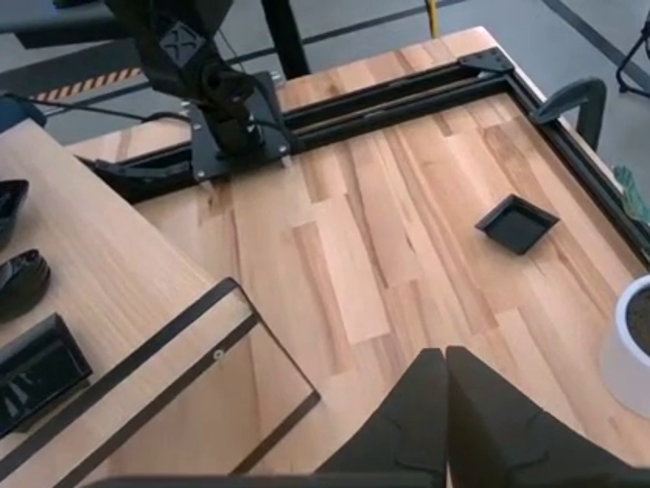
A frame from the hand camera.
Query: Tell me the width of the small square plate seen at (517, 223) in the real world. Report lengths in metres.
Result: roughly 0.056 metres
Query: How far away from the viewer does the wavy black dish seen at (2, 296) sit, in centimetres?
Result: It's about 34.0 centimetres away.
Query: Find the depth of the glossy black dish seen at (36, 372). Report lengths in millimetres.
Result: That's 308 millimetres.
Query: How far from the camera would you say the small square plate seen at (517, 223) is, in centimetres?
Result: I'd estimate 53.3 centimetres.
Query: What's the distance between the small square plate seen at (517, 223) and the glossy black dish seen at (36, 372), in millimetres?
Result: Estimated: 432 millimetres.
